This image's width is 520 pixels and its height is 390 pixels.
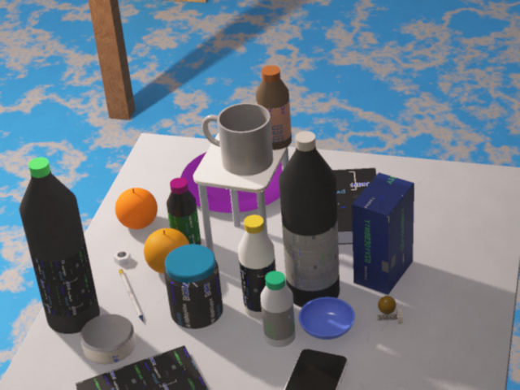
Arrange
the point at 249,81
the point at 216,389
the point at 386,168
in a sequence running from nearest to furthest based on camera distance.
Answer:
the point at 216,389 → the point at 386,168 → the point at 249,81

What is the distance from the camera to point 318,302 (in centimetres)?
184.8

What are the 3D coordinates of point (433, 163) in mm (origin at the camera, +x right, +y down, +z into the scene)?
(326, -59, 2153)

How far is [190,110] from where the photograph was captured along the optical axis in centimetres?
359.7

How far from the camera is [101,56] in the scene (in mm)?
3446

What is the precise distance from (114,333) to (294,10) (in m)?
2.44

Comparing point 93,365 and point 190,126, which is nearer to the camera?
point 93,365

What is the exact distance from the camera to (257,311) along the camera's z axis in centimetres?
184.5

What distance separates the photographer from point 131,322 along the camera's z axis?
5.973 feet

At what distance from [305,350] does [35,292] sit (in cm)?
135.3

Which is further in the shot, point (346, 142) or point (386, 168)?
point (346, 142)

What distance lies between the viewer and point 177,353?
1790mm

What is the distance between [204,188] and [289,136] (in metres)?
0.16

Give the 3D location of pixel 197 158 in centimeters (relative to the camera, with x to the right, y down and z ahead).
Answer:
(-12.0, -7.1, 219.4)

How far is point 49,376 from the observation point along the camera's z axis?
5.854ft

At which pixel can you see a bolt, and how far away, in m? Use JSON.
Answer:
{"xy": [393, 317], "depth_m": 1.818}

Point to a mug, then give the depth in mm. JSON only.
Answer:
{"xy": [243, 145], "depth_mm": 1780}

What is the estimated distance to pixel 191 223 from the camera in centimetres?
196.2

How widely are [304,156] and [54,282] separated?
0.44 metres
